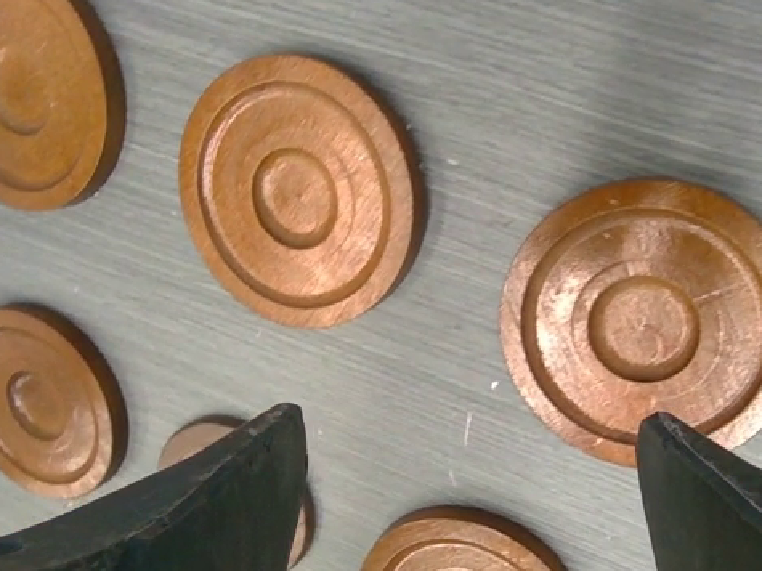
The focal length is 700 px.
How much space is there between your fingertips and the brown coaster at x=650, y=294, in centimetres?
12.4 cm

